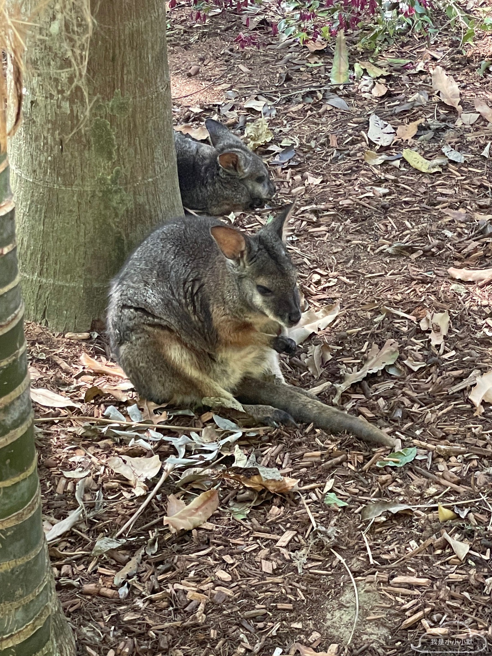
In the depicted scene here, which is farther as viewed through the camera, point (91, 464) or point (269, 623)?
point (91, 464)

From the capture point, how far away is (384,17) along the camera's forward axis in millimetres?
7695

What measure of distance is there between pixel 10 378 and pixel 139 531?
4.78 ft

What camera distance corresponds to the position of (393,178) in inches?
231

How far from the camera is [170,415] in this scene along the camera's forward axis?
4.16 metres

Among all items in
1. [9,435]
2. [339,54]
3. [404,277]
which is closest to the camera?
[9,435]

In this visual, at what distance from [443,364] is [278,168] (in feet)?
9.55

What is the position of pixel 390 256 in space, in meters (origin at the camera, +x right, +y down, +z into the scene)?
(0.96, -0.48, 5.13)

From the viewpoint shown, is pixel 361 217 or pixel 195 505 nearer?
pixel 195 505

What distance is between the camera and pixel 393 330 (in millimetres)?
4473

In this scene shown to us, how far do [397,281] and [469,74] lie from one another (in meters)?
3.10

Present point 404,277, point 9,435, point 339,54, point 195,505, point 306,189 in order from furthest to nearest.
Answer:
1. point 339,54
2. point 306,189
3. point 404,277
4. point 195,505
5. point 9,435

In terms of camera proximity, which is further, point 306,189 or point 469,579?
point 306,189

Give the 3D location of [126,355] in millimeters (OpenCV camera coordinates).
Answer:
(-650, 149, 4188)

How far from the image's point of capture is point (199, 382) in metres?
4.27

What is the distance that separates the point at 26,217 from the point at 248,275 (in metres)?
1.38

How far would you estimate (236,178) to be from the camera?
21.1 ft

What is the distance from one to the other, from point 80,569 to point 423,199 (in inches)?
147

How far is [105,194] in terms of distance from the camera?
14.4 ft

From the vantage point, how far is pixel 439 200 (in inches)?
220

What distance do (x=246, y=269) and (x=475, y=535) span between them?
6.14 ft

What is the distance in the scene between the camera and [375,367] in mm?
4172

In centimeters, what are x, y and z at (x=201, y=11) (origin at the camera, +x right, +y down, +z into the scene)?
(-49, -348, 846)
